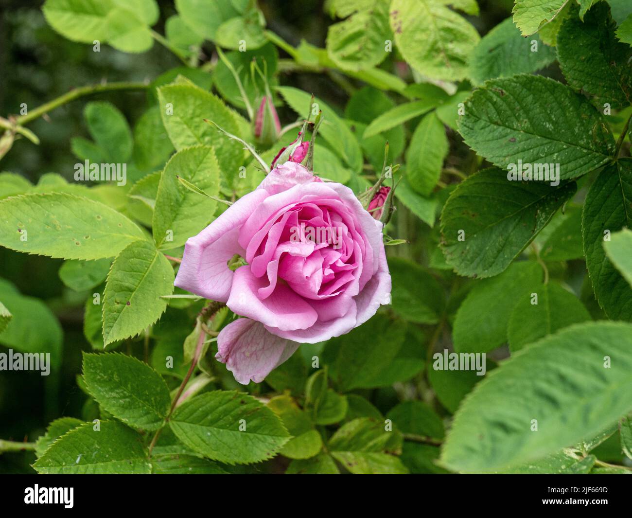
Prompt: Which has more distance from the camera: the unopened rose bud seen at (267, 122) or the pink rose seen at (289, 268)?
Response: unopened rose bud

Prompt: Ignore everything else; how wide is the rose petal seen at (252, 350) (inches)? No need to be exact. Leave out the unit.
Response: 1

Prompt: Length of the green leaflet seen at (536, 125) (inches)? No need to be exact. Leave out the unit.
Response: 2

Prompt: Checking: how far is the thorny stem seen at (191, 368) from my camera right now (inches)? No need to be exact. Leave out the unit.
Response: 12

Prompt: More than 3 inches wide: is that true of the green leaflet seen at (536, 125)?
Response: no

